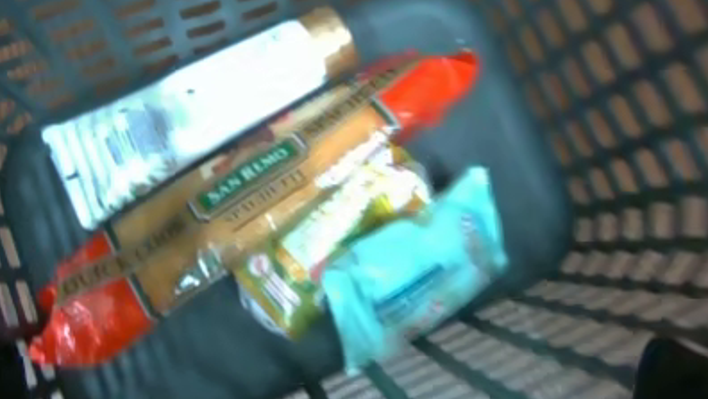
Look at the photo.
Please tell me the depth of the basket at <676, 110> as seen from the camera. Around 308 mm.
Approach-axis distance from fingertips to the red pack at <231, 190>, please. Around 247 mm.
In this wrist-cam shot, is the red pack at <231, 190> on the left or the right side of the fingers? Left.
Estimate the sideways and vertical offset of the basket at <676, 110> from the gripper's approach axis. 191 mm right / 37 mm down.
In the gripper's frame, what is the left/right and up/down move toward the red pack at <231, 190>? 55 mm left / 102 mm down.
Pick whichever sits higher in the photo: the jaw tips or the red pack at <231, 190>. The red pack at <231, 190>.
